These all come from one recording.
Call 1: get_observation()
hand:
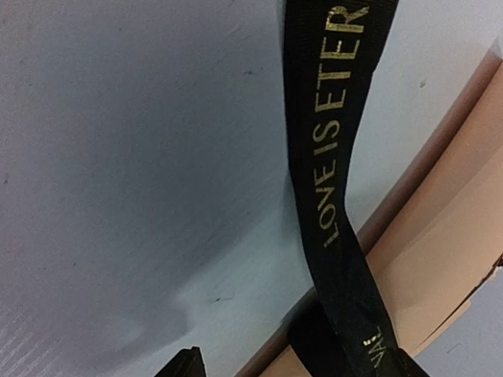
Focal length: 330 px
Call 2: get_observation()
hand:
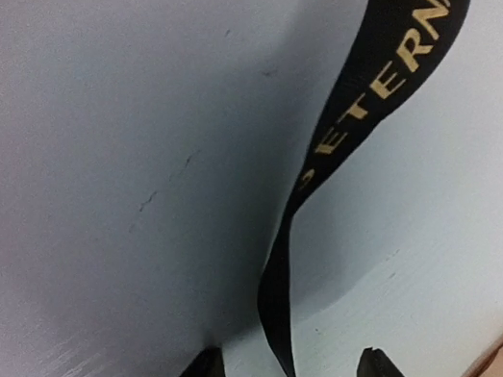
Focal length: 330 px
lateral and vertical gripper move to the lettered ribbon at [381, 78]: 0.9 inches to the right, 3.2 inches up
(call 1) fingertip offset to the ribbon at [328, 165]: 0.4 inches to the right, 2.0 inches up, 1.4 inches forward
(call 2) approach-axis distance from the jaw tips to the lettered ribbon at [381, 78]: 1.2 inches
